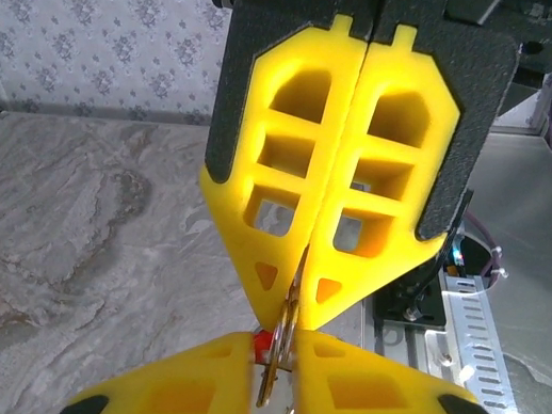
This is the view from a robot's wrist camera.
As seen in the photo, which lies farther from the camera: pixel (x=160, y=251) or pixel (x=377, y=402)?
pixel (x=160, y=251)

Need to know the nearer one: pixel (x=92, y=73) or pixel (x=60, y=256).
pixel (x=60, y=256)

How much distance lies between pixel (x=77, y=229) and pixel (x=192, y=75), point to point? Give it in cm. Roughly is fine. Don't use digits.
thirty-five centimetres

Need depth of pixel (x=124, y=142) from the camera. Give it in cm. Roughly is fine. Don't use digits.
sixty-seven centimetres

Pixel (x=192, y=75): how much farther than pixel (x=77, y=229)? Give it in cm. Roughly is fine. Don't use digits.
twenty-one centimetres

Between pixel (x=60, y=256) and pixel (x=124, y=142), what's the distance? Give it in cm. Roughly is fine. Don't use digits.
twenty-five centimetres

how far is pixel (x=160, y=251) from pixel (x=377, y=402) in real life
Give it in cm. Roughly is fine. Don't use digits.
forty-five centimetres

